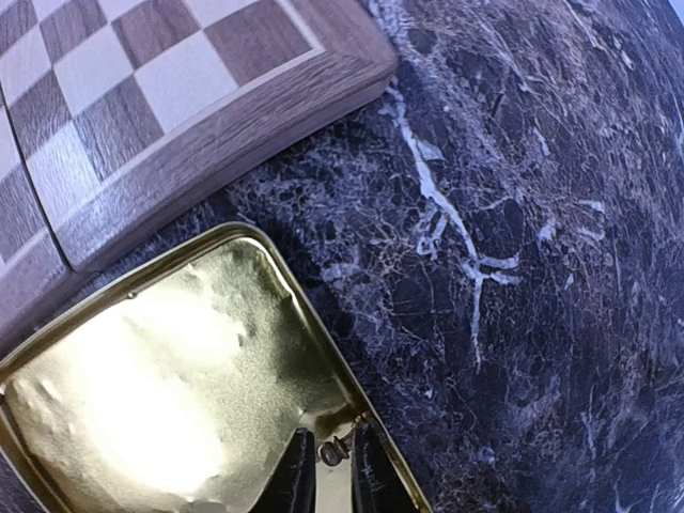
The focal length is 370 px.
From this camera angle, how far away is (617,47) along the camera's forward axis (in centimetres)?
17.6

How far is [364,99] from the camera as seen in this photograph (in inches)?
5.29

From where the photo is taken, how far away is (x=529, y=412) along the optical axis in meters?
0.16

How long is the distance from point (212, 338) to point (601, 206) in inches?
8.44

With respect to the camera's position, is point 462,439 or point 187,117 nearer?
point 187,117

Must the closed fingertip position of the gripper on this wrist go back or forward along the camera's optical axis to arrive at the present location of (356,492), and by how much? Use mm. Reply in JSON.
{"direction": "back", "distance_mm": 28}

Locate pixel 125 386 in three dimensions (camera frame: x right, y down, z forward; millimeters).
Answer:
(-89, 56, 134)

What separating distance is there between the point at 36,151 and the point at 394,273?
15.6 centimetres

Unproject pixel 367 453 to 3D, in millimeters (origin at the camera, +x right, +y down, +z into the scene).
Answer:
(8, 46, 77)

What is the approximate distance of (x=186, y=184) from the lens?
0.373ft

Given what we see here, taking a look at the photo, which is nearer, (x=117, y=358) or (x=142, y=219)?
(x=142, y=219)

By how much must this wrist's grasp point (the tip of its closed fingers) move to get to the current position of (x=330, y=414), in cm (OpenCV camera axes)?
(-0.1, 1.5, 5.3)

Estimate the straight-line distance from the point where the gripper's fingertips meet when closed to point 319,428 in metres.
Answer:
0.06

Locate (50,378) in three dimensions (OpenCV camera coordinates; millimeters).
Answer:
(-130, 56, 128)

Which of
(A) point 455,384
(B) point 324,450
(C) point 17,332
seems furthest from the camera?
(A) point 455,384

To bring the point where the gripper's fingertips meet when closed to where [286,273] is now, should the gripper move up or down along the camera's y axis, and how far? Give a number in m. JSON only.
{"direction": "up", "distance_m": 0.046}

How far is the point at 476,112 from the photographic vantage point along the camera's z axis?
0.16m

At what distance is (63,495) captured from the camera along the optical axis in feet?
0.42

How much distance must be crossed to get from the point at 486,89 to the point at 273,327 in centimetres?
15.2

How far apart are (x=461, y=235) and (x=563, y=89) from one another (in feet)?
0.38

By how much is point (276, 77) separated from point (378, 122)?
5.5 centimetres

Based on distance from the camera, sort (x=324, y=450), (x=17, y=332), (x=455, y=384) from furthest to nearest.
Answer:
(x=455, y=384) → (x=17, y=332) → (x=324, y=450)

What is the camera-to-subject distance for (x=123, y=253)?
13.0 cm

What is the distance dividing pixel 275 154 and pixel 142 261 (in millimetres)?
71

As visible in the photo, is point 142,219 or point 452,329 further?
point 452,329

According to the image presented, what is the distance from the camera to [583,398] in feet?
0.56

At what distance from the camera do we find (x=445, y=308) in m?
0.16
